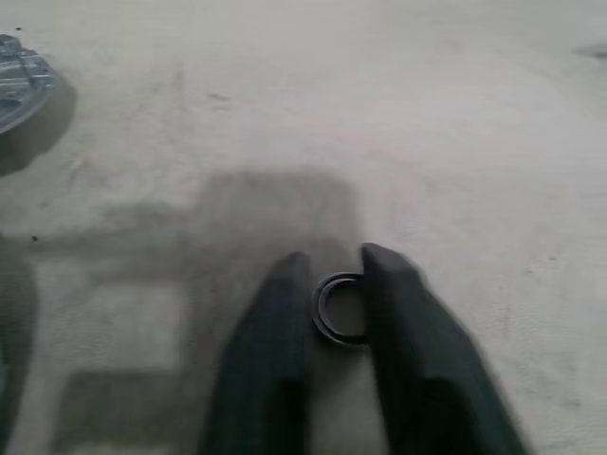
(1) How far back from the lens is the spot at (63, 378)?
Solution: 0.08 m
(2) please estimate depth for the spot at (36, 76)
Solution: 0.13 m
(3) I need to know: is the spot at (123, 353) nearer the camera than the spot at (581, 203) is? True or false?
Solution: true
(4) Would you say the spot at (334, 354) sits under 0.21 m away from the camera? True or false?
Solution: true
(5) dist the spot at (36, 76) to the spot at (219, 143)?
Solution: 0.07 m
(6) What distance is the spot at (121, 182) from the camera at?
Solution: 0.12 m
(7) Give an estimate of the distance between the spot at (334, 354) and the spot at (581, 203).
Solution: 0.10 m
(8) Could you estimate how far the spot at (219, 143) is from the camera?
Solution: 0.13 m
